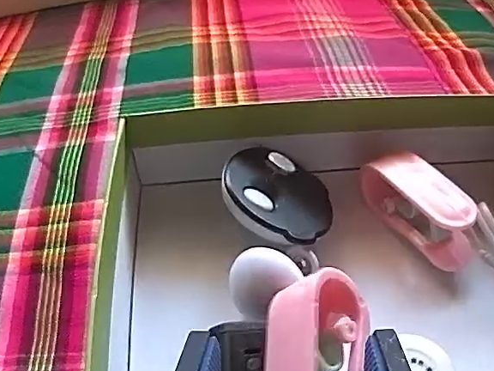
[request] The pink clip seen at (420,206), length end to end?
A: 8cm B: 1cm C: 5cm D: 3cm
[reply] C: 5cm
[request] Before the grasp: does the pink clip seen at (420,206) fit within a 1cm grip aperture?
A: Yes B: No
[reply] B: No
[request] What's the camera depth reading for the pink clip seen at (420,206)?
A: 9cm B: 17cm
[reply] B: 17cm
